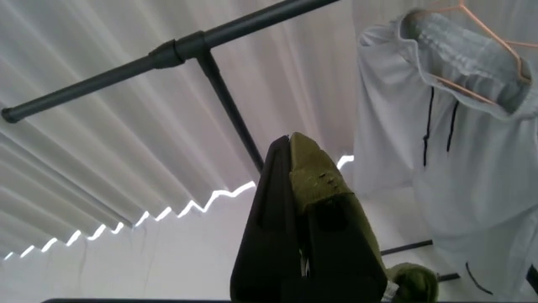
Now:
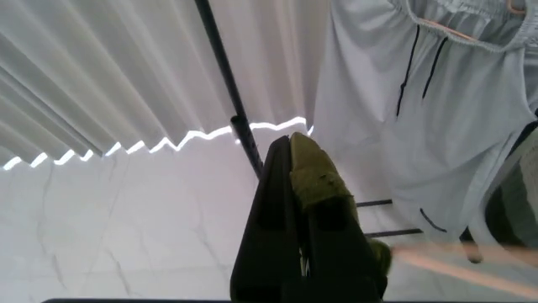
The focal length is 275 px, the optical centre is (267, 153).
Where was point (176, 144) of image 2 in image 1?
[202, 205]
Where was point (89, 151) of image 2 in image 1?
[120, 223]
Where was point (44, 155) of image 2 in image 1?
[78, 232]
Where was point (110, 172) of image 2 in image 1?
[141, 243]
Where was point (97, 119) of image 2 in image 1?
[125, 193]
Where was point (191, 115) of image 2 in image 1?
[214, 176]
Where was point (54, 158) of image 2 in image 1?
[87, 235]
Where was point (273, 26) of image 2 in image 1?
[282, 84]
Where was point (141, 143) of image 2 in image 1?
[169, 209]
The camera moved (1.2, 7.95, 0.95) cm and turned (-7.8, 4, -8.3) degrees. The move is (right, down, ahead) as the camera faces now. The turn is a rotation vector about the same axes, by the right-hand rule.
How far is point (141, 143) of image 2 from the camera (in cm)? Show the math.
In image 1: (169, 209)
Lens distortion: small
Without the rotation = (169, 209) rotated by (7.8, -4, 8.3) degrees = (144, 156)
Shift in y = 156 - 143 = 13 px
Pixels from centre = 156 - 153 = 3 px
Depth = (focal length * move down - pixels from centre * move ahead) / shift = (275 * 7.95 - 3 * 0.95) / 13 = (2186.25 - 2.85) / 13 = 2183.4 / 13 = 168.0 cm
